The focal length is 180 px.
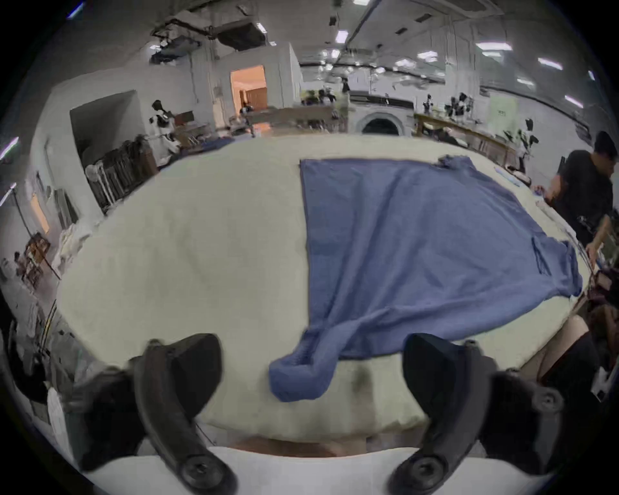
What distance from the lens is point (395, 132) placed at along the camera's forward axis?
128.3 centimetres

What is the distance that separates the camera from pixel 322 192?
12.36 inches

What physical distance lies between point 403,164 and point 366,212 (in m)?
0.268

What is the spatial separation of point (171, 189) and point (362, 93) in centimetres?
147.4

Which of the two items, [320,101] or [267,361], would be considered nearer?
[267,361]

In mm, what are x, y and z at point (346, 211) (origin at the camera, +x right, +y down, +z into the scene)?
(55, -55, 270)

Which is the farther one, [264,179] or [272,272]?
[264,179]

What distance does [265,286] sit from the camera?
0.187 m

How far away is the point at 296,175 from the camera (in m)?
0.394

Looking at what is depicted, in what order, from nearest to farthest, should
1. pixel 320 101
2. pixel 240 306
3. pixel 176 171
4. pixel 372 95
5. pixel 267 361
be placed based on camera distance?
pixel 267 361, pixel 240 306, pixel 176 171, pixel 372 95, pixel 320 101

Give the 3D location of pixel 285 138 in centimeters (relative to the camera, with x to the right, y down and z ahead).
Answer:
(-12.3, -54.6, 80.6)

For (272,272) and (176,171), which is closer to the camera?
(272,272)

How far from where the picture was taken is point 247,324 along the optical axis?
157 mm

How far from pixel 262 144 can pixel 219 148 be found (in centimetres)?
24.5

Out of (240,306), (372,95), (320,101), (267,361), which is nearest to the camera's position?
(267,361)

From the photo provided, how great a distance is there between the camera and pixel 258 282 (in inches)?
7.54

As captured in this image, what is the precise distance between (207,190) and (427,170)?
21.68 inches

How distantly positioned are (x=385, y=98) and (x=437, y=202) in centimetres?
140.3

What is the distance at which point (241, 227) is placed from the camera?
10.34 inches

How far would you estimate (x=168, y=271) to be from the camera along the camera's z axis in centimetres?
20.6

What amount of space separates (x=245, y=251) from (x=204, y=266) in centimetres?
5.7

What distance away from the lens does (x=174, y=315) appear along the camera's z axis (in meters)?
0.160

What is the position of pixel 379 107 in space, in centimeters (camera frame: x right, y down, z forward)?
(55.7, -112.4, 111.9)
